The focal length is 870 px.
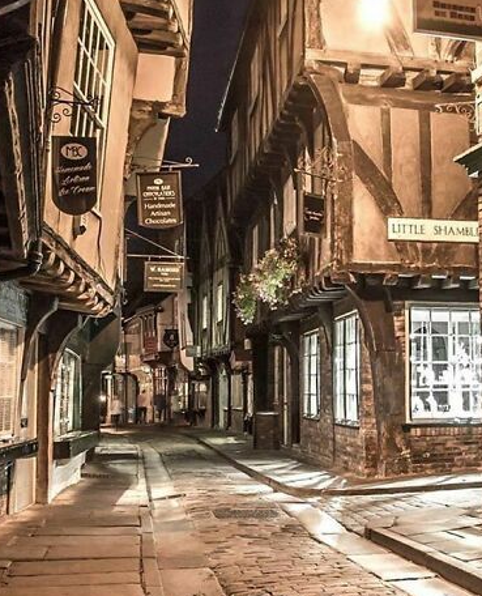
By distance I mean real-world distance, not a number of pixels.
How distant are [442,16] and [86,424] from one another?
1298 centimetres

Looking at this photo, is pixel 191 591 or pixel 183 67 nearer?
pixel 191 591

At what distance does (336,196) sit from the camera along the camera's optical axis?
55.6ft

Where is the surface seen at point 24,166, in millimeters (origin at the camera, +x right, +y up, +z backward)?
(-1716, 1040, -6873)

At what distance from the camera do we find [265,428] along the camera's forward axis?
24975mm

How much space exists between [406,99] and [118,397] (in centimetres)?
4472

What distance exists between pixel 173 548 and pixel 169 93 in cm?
820

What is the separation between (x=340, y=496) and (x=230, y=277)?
20468 mm

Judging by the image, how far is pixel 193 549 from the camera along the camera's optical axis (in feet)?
33.6

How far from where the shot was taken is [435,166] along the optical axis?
692 inches

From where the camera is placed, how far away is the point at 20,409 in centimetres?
1280

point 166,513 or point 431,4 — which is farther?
point 166,513

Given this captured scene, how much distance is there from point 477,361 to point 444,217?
3037 millimetres

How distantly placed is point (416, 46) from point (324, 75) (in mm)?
2035

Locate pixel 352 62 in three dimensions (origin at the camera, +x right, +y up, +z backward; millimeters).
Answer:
(2231, 4740, -17461)

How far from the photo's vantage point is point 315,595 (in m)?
7.88

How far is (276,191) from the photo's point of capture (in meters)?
24.6

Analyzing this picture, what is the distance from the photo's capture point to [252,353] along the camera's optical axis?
94.0 ft

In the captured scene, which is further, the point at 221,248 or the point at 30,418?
the point at 221,248

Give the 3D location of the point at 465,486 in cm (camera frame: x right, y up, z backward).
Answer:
(391, -328, -1529)

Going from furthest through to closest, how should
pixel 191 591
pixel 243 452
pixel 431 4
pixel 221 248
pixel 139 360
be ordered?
pixel 139 360 → pixel 221 248 → pixel 243 452 → pixel 431 4 → pixel 191 591

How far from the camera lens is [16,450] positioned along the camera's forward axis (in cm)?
1132

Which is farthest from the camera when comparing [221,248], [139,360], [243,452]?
[139,360]
